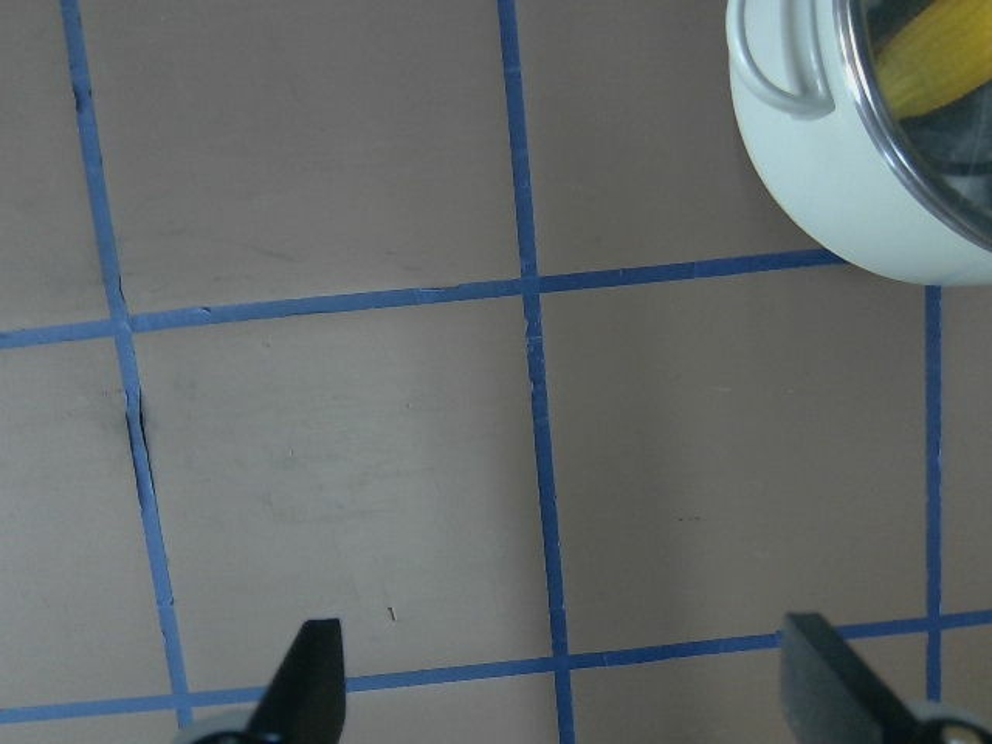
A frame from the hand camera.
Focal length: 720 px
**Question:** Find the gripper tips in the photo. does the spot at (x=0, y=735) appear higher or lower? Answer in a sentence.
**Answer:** The spot at (x=0, y=735) is lower in the photo.

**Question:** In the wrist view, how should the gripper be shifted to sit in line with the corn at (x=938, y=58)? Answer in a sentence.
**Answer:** Getting the TCP in line with the corn at (x=938, y=58) takes 19.0 centimetres to the right and 18.5 centimetres up.

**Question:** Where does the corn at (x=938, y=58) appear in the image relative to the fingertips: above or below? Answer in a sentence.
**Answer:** The corn at (x=938, y=58) appears above the fingertips in the image.

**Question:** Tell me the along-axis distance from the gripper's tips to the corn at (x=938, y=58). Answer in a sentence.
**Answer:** The forward offset of the corn at (x=938, y=58) from the gripper's fingertips along the approach axis is 18.9 centimetres.

